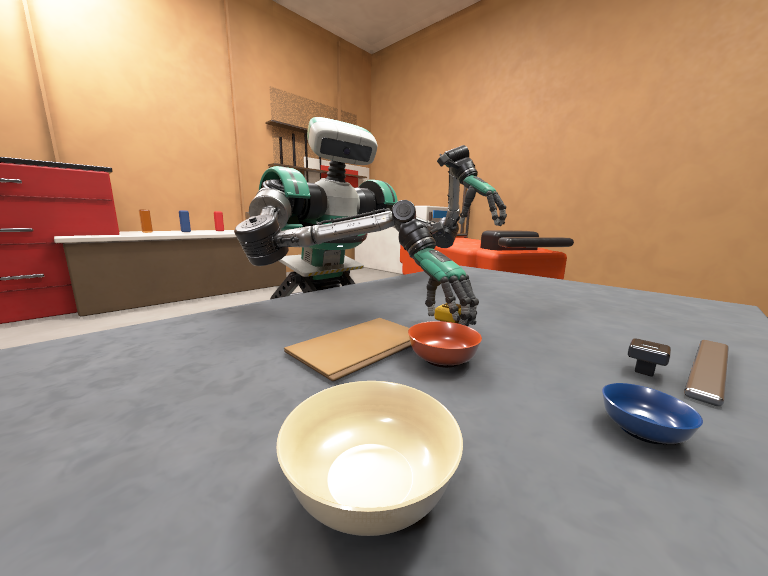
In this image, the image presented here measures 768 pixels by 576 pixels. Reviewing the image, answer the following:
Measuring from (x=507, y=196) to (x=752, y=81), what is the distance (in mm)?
2561

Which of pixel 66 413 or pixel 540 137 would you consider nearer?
pixel 66 413

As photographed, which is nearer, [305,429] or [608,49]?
[305,429]

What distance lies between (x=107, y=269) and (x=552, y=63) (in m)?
6.007

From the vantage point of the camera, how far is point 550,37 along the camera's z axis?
4141 millimetres

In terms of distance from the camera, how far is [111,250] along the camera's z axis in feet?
10.391

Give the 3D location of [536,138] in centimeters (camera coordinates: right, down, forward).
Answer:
(222.0, -217.7, 444.0)

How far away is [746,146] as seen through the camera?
3.128 meters

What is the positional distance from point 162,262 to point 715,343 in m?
4.325

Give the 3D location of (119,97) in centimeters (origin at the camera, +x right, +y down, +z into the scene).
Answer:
(-323.5, -233.0, 372.9)

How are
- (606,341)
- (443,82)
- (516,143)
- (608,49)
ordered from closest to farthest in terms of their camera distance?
(606,341), (608,49), (516,143), (443,82)

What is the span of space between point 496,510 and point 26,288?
4427 mm

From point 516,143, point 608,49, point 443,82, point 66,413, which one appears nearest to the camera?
point 66,413

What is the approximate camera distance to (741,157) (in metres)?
3.161

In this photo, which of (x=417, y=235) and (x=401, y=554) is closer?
(x=401, y=554)

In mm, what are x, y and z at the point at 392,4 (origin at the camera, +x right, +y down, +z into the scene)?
(134, -4476, 4815)

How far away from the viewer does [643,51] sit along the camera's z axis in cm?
354.2

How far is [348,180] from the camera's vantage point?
20.915ft

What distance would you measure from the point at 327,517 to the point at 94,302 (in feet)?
13.686

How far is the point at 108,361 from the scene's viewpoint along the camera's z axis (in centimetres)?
45.4

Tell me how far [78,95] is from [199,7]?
1.997m

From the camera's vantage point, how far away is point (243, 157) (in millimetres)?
4863

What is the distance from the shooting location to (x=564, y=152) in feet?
13.871
